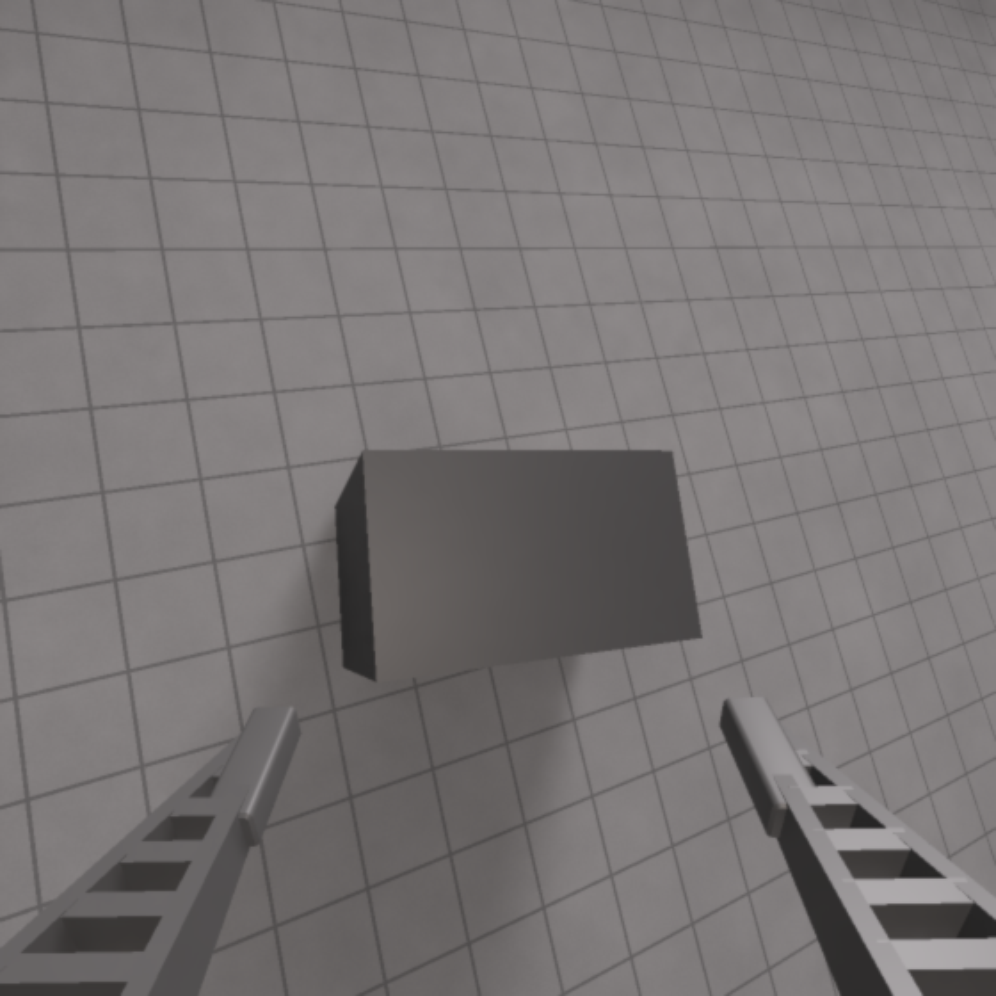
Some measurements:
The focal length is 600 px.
Image up/down needed from the gripper axis for the spot at <554, 722> = down
fingertips to the block along approach axis (millimeters) = 45
lateral and vertical fingertip move to the block (millimeters; count right and up as positive) = +1, +6
fingertip-to-spot at <313, 233> lateral offset (millimeters; use signs: + is right) = -68
the spot at <75, 573> depth along approach from the fingertips (millimeters) = 64
gripper lateral delta to the spot at <554, 722> (millimeters; use signs: + is right) = +17
